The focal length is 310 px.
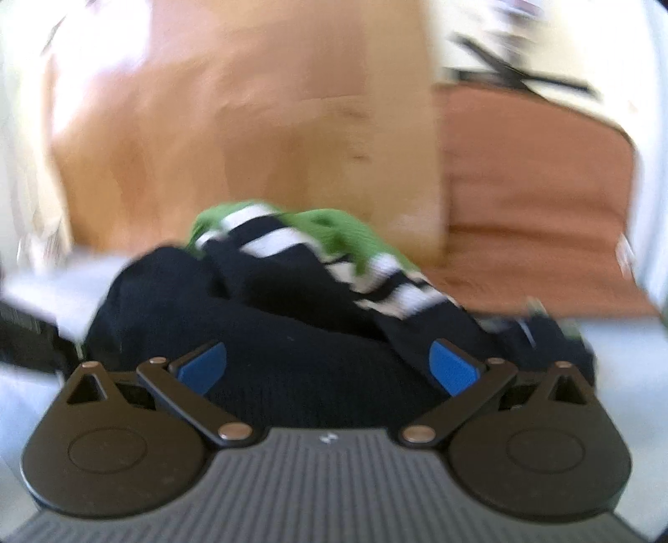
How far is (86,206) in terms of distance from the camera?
0.50 metres

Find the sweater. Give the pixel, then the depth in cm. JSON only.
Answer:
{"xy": [292, 334], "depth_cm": 14.5}

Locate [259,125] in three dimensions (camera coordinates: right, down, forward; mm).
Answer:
(-89, -192, 381)

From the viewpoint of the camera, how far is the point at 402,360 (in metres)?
0.15

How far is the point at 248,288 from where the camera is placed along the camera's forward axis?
16.2cm

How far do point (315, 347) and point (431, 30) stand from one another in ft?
1.24

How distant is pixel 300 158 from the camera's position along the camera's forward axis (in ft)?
1.30

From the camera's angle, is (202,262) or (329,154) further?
(329,154)

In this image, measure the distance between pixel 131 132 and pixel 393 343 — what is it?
0.51 metres

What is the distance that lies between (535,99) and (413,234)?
25.5 centimetres

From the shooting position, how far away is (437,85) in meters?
0.31

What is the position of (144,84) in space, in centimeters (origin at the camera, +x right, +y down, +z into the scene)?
(-28.0, -28.4, 35.8)

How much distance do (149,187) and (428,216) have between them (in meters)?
0.45

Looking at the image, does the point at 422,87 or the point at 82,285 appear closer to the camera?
the point at 422,87

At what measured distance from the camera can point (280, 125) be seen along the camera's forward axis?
377mm

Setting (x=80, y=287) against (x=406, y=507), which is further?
(x=80, y=287)

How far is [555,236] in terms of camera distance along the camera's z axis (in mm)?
346

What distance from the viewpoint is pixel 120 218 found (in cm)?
49.8
